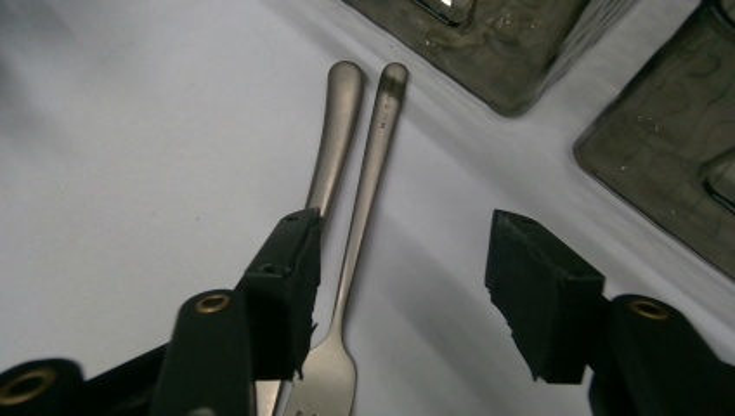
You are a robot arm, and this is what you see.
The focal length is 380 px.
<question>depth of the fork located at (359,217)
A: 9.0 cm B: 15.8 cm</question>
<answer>B</answer>
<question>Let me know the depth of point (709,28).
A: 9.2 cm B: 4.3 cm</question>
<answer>A</answer>
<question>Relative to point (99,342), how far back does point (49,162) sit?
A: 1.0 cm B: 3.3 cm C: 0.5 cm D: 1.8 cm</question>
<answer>B</answer>
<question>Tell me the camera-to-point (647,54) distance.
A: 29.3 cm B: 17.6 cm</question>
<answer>B</answer>
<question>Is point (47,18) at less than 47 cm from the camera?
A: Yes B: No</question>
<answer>A</answer>
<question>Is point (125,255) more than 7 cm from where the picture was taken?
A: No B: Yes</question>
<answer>B</answer>
